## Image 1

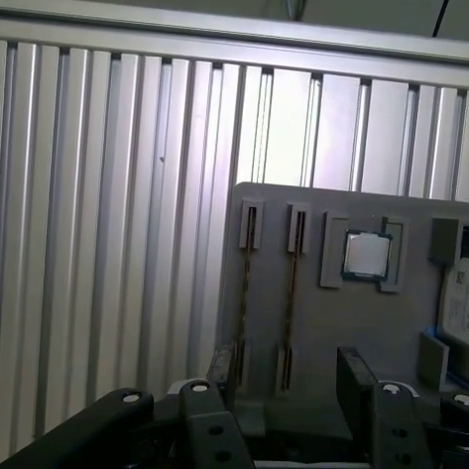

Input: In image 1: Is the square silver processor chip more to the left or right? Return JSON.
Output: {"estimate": "right"}
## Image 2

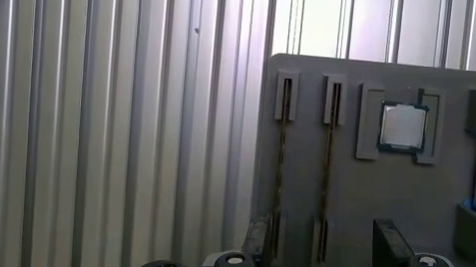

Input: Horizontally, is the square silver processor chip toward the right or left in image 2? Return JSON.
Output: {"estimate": "right"}
